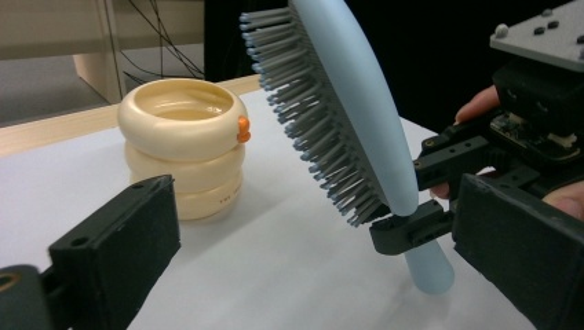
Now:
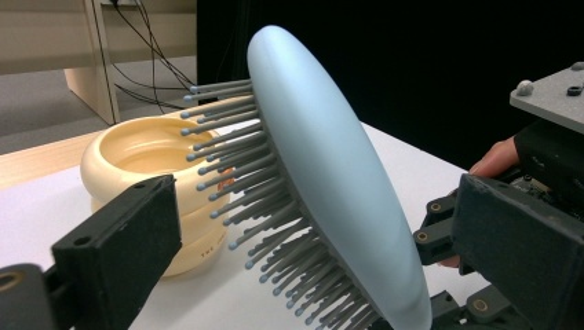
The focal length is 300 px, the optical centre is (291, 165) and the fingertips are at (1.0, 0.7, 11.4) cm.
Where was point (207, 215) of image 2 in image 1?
[225, 165]
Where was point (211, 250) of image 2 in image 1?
[228, 198]
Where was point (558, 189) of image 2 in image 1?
[528, 117]
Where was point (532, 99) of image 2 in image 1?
[507, 40]
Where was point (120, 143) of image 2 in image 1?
[150, 101]
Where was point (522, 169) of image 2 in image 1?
[502, 108]
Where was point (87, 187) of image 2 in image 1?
[124, 133]
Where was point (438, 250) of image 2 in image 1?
[430, 176]
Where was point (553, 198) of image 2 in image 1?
[525, 128]
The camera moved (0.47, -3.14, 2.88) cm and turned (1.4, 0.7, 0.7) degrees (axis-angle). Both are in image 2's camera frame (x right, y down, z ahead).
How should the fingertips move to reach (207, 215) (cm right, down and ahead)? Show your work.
In image 1: (225, 165)
Lens distortion: small
Corrected for the turn = (225, 165) rotated by (-1.4, -0.7, -0.7) degrees = (221, 173)
Disparity in y = 173 - 215 = -42 px
Pixels from centre = 173 - 165 = 8 px
Depth = (focal length · move down - pixels from centre · move ahead) / disparity = (300 · (-3.14) - 8 · 2.88) / (-42) = (-942 - 23.04) / (-42) = -965.04 / (-42) = 23.0 cm
Right of the camera = (x - centre x) · depth / focal length = (207 - 291) · 23.0 / 300 = -6.4 cm
Down from the camera = (y - centre y) · depth / focal length = (215 - 165) · 23.0 / 300 = 3.8 cm
From the fingertips = (right, down, depth) - fingertips = (-6.4, 3.8, 23.0) - (1.0, 0.7, 11.4) = (-7.4, 3.1, 11.6) cm
Between the fingers? no
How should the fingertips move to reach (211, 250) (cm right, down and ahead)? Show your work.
In image 1: (228, 198)
Lens distortion: small
Corrected for the turn = (228, 198) rotated by (-1.4, -0.7, -0.7) degrees = (224, 206)
Disparity in y = 206 - 250 = -44 px
Pixels from centre = 206 - 165 = 41 px
Depth = (focal length · move down - pixels from centre · move ahead) / disparity = (300 · (-3.14) - 41 · 2.88) / (-44) = (-942 - 118.08) / (-44) = -1060.08 / (-44) = 24.1 cm
Right of the camera = (x - centre x) · depth / focal length = (211 - 291) · 24.1 / 300 = -6.4 cm
Down from the camera = (y - centre y) · depth / focal length = (250 - 165) · 24.1 / 300 = 6.8 cm
From the fingertips = (right, down, depth) - fingertips = (-6.4, 6.8, 24.1) - (1.0, 0.7, 11.4) = (-7.4, 6.1, 12.7) cm
Between the fingers? no
